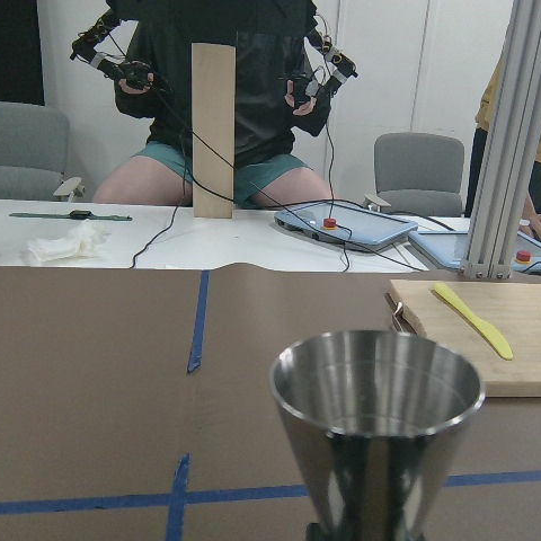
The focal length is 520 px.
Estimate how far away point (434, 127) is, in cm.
266.3
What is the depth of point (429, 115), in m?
2.632
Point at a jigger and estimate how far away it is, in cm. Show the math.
Position in the image: (369, 470)
Opposite edges: (287, 435), (462, 435)
Apparent span = 462 - 287 = 175 px
Actual span ≈ 7.4 cm
Distance from the camera = focal length × actual span / apparent span = 520 × 7.4 / 175 = 22.0 cm
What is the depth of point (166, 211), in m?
1.319
